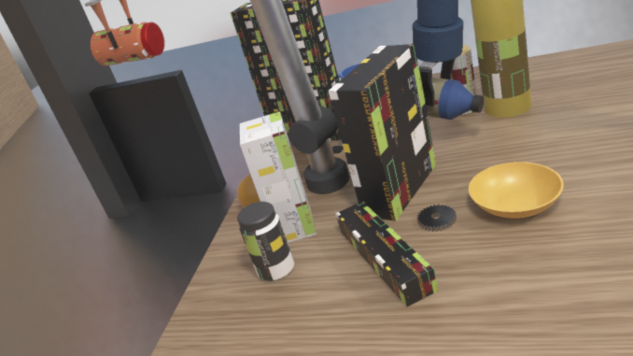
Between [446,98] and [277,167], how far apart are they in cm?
33.1

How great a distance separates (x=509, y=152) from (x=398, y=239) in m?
0.316

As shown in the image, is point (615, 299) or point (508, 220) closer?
point (615, 299)

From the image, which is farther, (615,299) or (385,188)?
(385,188)

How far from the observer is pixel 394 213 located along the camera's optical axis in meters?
0.868

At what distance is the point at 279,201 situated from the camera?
0.860 meters

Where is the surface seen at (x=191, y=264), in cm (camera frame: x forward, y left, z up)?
(239.3, 54.5, -37.9)

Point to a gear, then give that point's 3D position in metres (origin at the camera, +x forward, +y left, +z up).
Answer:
[439,222], at (0.833, -0.183, -0.067)

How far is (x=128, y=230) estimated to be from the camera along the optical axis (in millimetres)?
2795

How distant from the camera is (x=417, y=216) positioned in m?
0.861

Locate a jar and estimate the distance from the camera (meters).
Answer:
(128, 43), 1.091 meters

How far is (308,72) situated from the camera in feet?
3.607

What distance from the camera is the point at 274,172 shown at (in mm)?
835

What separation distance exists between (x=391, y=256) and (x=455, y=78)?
1.563 feet

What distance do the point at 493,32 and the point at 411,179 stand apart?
1.044 ft

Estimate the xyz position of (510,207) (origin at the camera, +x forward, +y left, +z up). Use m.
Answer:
(0.828, -0.286, -0.044)

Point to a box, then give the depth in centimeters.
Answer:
[387,254], 75.2 centimeters

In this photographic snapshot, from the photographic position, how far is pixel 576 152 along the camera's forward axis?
91.1 centimetres

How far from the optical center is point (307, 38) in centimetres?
105.6
